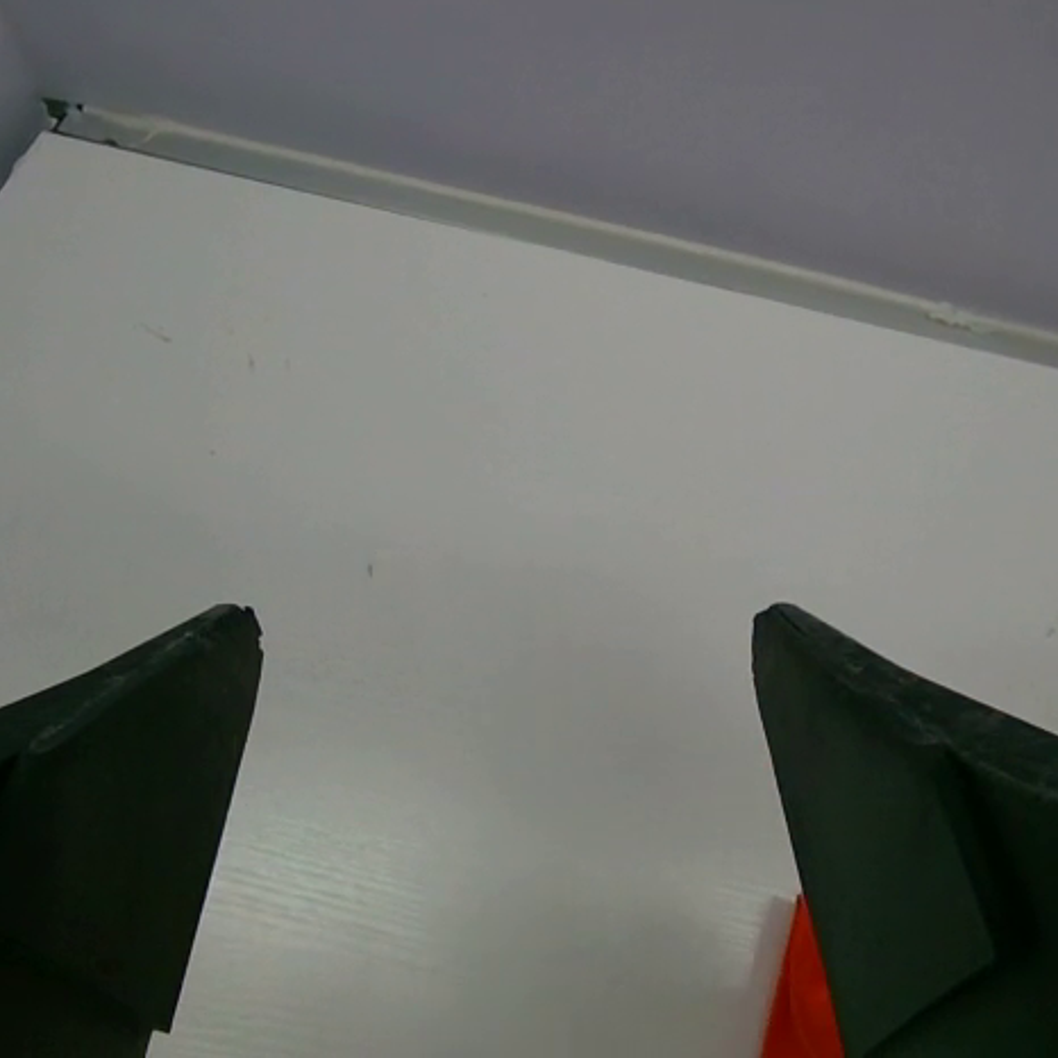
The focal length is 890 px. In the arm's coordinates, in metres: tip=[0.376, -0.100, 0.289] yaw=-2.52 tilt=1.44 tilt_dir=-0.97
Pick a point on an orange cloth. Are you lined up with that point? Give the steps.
Orange cloth: at (800, 1022)
Going straight down, the gripper lands at: (437, 889)
Offset right in the image: about 0.152 m
Offset up in the image: about -0.051 m
Image right, in the arm's axes = (cos(yaw), sin(yaw)) = (cos(-2.52), sin(-2.52)) = (-0.813, -0.582)
Image up, in the arm's axes = (-sin(yaw), cos(yaw)) = (0.582, -0.813)
Move = offset right * image right + offset up * image up = 0.152 * (-0.813, -0.582) + (-0.051) * (0.582, -0.813) = (-0.153, -0.047) m
New position = tip + move = (0.376, -0.100) + (-0.153, -0.047) = (0.223, -0.147) m
Distance to move = sqrt((-0.153)^2 + (-0.047)^2) = 0.160 m
Lined up (within 0.02 m)? 0.160 >= 0.02, so no
